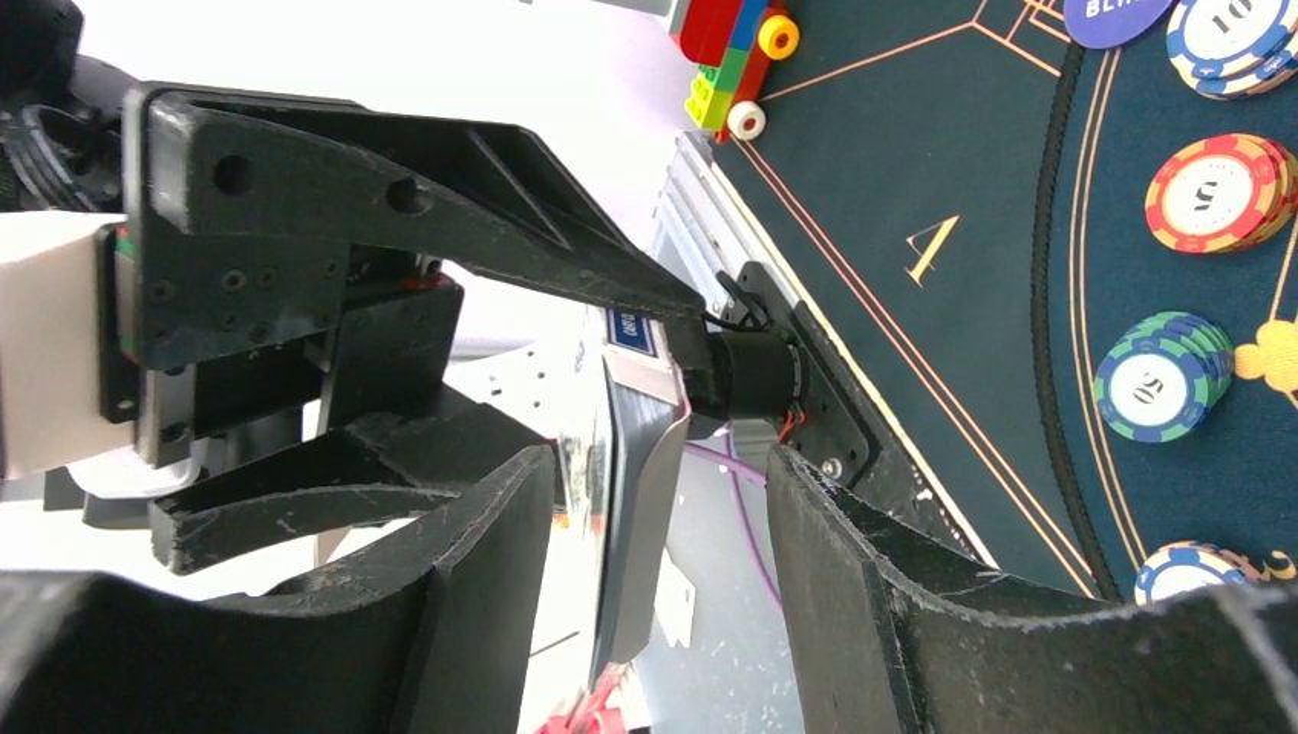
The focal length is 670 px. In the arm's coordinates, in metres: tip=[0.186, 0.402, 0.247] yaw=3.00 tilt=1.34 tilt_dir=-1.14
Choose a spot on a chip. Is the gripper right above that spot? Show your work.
Chip: at (1214, 187)
Going straight down, the gripper lands at: (652, 493)
Error right in the image ≈ 0.015 m
Error up in the image ≈ 0.103 m
Image right, in the arm's axes = (cos(yaw), sin(yaw)) = (cos(3.00), sin(3.00)) = (-0.990, 0.141)
Image up, in the arm's axes = (-sin(yaw), cos(yaw)) = (-0.141, -0.990)
Move = error right × image right + error up × image up = 0.015 × (-0.990, 0.141) + 0.103 × (-0.141, -0.990) = (-0.029, -0.100) m
Target = tip + move = (0.186, 0.402) + (-0.029, -0.100) = (0.157, 0.302) m
Length of the move = √((-0.029)² + (-0.100)²) = 0.104 m
Lined up (within 0.02 m)? 0.104 ≥ 0.02, so no
